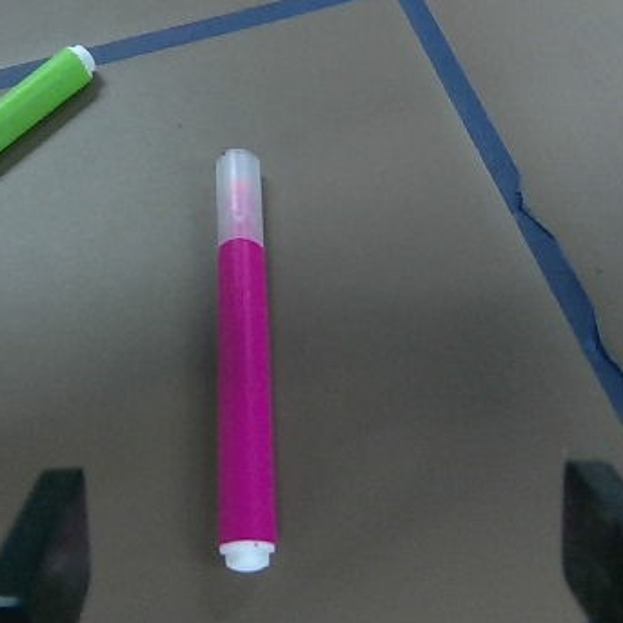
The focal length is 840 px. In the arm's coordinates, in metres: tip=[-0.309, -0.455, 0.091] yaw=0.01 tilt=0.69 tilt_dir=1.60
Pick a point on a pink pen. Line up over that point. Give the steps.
Pink pen: at (247, 524)
Going straight down, the gripper lands at: (311, 572)
Offset right in the picture ≈ -0.017 m
Offset up in the picture ≈ 0.010 m
Picture right, in the arm's axes = (cos(yaw), sin(yaw)) = (cos(0.01), sin(0.01)) = (1.000, 0.010)
Picture up, in the arm's axes = (-sin(yaw), cos(yaw)) = (-0.010, 1.000)
Move = offset right · picture right + offset up · picture up = -0.017 · (1.000, 0.010) + 0.010 · (-0.010, 1.000) = (-0.017, 0.010) m
Goal = tip + move = (-0.309, -0.455) + (-0.017, 0.010) = (-0.326, -0.445) m
Length of the move = √((-0.017)² + 0.010²) = 0.01972 m
Lined up before the move (within 0.02 m)? 0.01972 < 0.02, so yes
